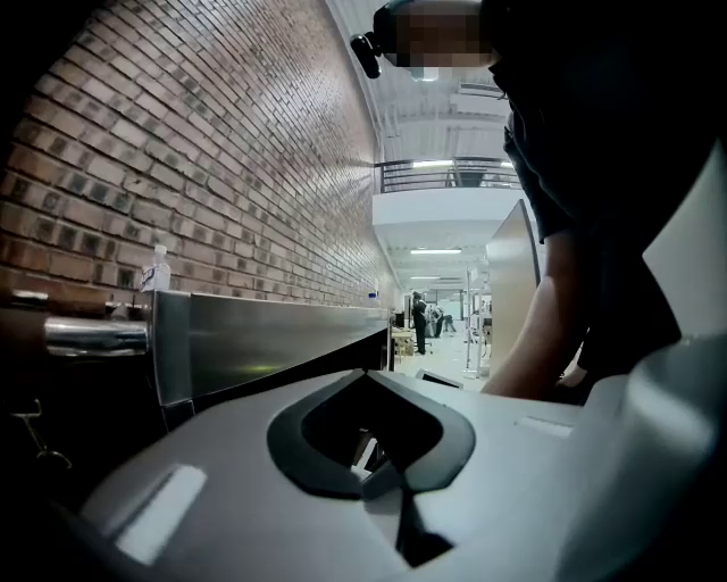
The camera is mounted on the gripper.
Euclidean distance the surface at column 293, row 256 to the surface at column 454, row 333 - 15.1 feet.
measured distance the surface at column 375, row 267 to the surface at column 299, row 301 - 7.1 feet.
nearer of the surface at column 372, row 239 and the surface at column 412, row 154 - The surface at column 372, row 239.
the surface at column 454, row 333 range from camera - 13.9 feet.
